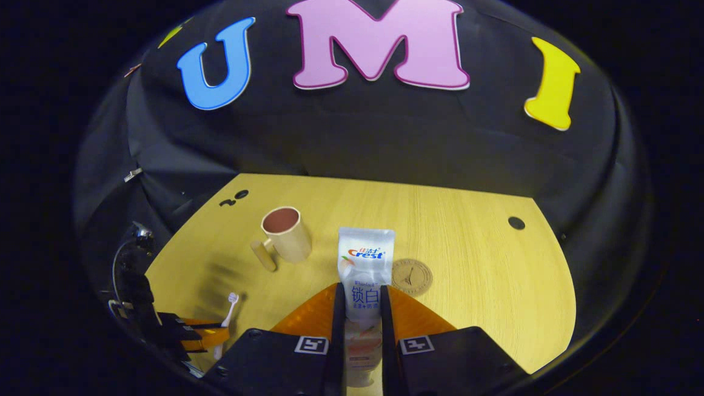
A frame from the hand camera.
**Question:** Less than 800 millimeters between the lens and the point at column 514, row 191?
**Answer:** yes

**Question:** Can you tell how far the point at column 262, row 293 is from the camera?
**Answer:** 311 millimeters

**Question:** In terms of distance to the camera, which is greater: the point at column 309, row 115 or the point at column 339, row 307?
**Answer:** the point at column 309, row 115

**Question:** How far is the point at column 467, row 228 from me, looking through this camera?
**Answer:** 418 millimeters

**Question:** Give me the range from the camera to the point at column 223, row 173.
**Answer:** 683 millimeters

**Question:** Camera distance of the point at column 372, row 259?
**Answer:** 134 millimeters

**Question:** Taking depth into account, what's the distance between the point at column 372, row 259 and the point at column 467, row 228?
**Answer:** 394 millimeters

